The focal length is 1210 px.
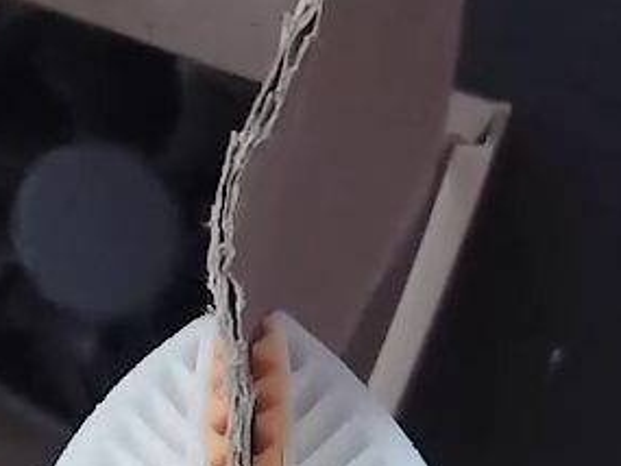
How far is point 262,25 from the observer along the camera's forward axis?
0.194 metres

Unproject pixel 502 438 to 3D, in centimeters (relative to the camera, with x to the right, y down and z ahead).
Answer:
(4.8, 5.2, 29.2)

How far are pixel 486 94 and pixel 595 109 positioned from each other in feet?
0.087

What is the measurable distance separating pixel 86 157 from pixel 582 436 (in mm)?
138

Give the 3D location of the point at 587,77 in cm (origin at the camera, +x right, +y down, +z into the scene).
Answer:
(6.6, -3.6, 27.5)

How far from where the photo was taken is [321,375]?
131 millimetres

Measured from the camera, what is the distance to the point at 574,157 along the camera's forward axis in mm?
279

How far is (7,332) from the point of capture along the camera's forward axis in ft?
0.944

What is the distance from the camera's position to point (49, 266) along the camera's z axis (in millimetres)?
274

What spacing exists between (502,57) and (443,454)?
0.325 feet

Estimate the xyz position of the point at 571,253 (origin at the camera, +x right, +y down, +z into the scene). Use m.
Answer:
(0.063, 0.005, 0.282)

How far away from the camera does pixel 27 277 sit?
28.2 centimetres

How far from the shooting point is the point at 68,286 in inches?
10.73

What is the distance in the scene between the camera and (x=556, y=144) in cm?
27.9

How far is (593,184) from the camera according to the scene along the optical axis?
27.9 centimetres

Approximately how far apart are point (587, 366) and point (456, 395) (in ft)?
0.109
